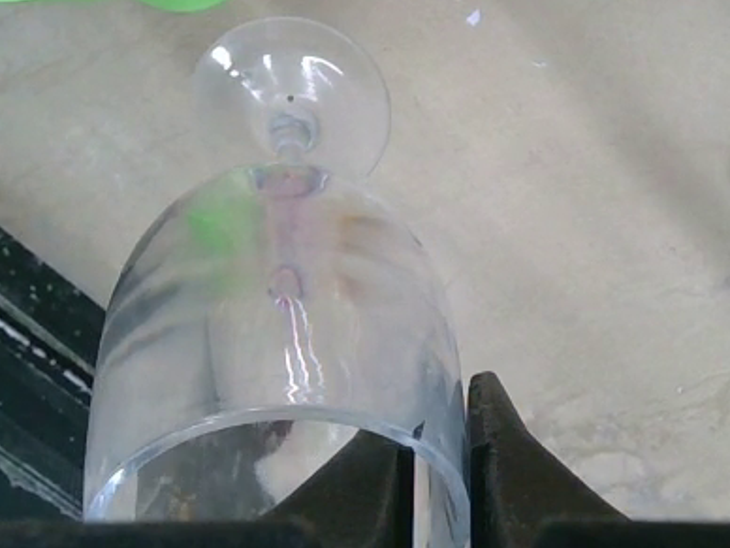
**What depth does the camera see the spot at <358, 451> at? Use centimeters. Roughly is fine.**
10 centimeters

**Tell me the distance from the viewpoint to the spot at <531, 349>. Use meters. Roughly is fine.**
0.39 meters

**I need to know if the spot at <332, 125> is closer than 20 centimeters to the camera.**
no

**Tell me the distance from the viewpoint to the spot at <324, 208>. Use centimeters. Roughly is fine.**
14 centimeters

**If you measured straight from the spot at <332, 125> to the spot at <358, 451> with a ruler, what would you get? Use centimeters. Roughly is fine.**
18 centimeters

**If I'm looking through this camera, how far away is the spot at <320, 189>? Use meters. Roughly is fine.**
0.14 meters

